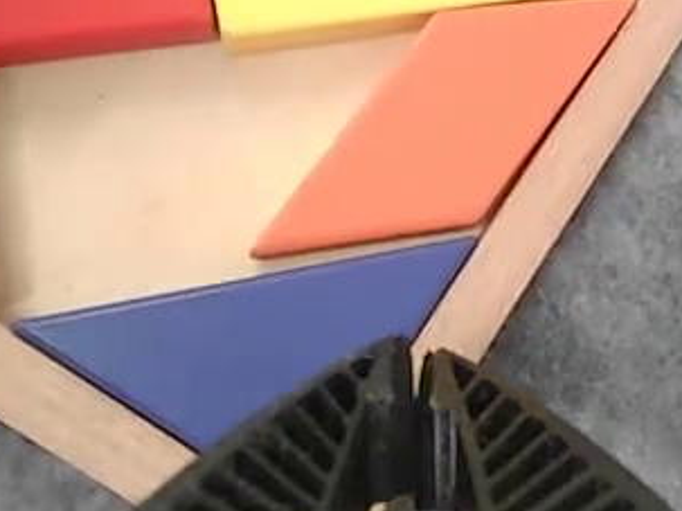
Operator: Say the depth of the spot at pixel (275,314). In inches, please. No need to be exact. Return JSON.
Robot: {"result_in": 6}
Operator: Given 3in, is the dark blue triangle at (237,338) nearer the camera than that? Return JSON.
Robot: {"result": false}
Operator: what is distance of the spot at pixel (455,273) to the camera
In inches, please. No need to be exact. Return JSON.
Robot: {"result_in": 6}
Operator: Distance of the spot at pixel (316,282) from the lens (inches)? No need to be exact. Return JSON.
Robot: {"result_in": 6}
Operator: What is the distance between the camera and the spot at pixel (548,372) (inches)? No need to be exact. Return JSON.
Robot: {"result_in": 6}
